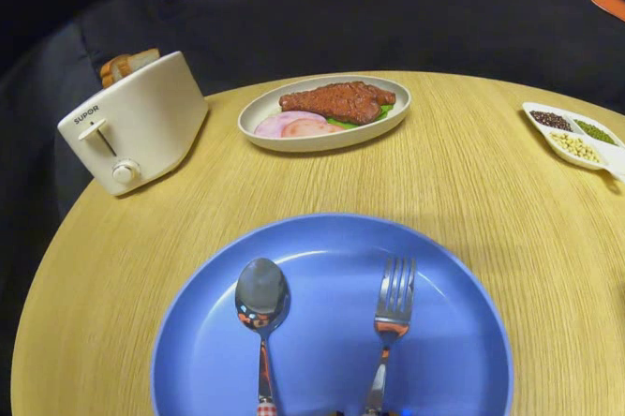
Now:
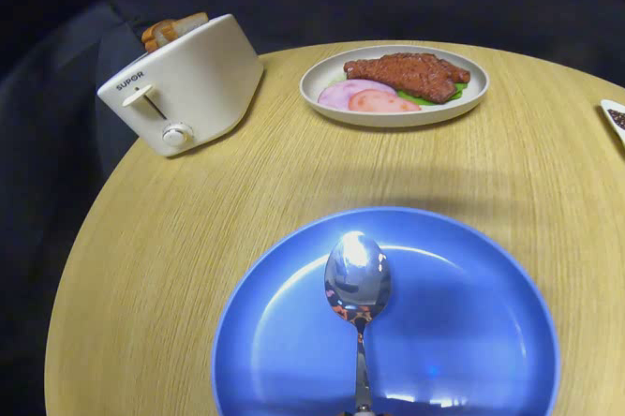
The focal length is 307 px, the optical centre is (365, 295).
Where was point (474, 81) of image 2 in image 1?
[399, 101]
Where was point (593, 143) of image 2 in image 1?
[516, 142]
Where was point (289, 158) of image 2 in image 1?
[225, 188]
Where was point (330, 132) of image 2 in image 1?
[265, 161]
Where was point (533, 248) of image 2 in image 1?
[465, 242]
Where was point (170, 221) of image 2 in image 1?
[118, 254]
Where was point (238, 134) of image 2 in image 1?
[182, 171]
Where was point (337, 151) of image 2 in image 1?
[270, 177]
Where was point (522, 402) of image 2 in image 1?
[480, 396]
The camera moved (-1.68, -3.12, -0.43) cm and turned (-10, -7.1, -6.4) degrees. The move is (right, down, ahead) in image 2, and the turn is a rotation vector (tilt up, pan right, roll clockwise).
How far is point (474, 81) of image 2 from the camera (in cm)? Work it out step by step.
Same point in image 1: (399, 101)
Lens distortion: too large to triangulate
Depth by eye ~ 24.2 cm
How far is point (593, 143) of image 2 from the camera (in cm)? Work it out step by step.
Same point in image 1: (516, 142)
Lens distortion: too large to triangulate
Depth by eye ~ 21.3 cm
